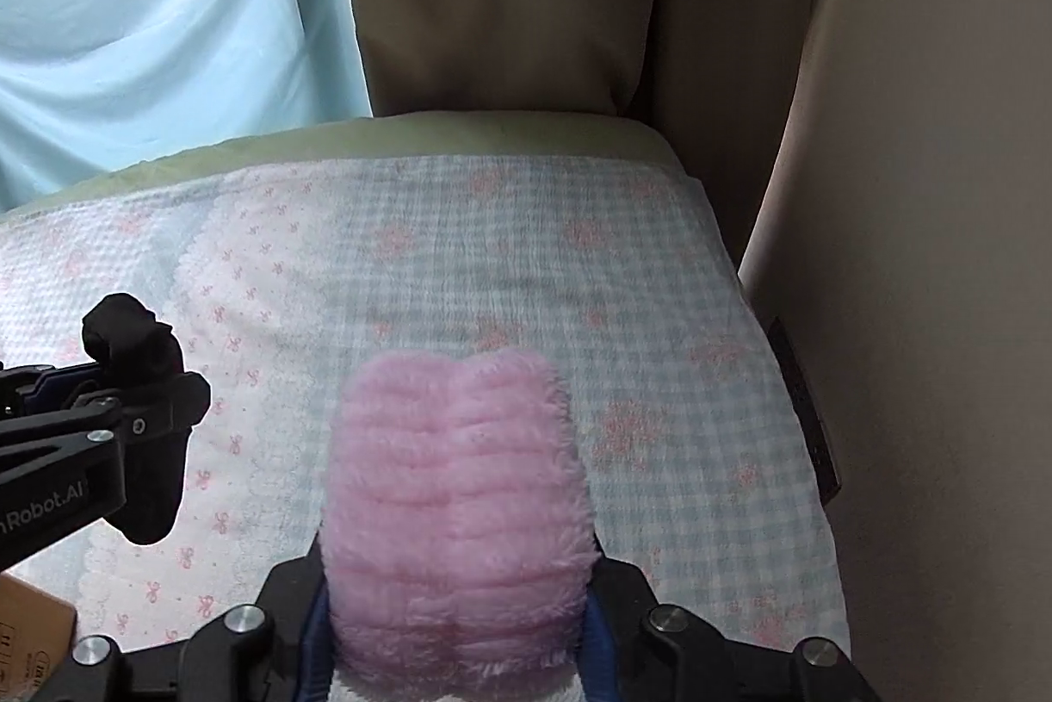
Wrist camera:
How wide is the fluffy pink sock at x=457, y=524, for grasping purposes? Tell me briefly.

Best guess: 2.0 in.

